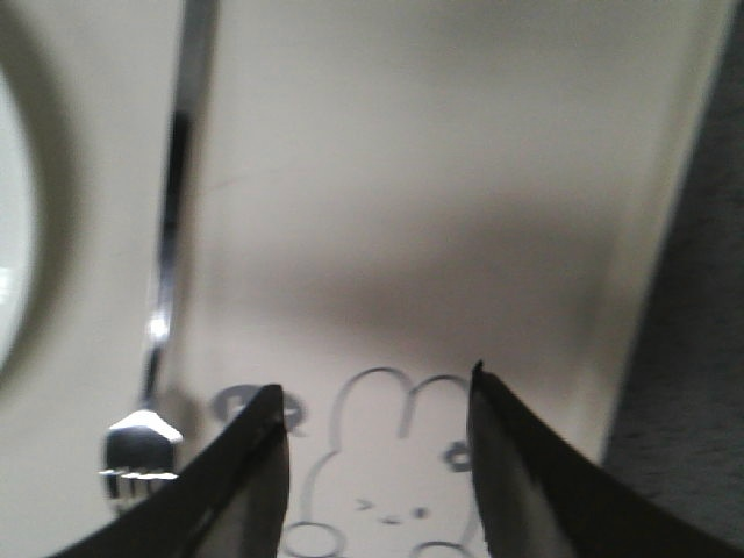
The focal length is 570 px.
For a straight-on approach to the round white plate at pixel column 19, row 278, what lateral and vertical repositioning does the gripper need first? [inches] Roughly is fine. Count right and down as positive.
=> (-4, 0)
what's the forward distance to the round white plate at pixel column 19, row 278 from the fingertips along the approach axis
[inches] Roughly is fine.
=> 3
